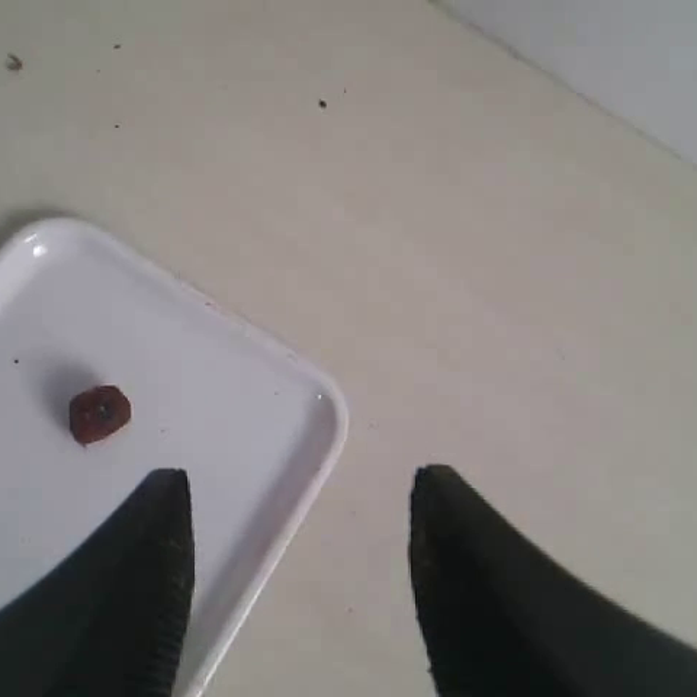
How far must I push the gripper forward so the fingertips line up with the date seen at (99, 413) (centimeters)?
It's 18.8 centimeters.
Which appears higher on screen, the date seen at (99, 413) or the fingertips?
In the picture, the date seen at (99, 413) appears higher than the fingertips.
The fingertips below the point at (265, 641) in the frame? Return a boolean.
False.
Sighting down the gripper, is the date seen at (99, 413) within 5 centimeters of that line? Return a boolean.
false
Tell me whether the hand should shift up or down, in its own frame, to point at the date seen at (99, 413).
Move down.
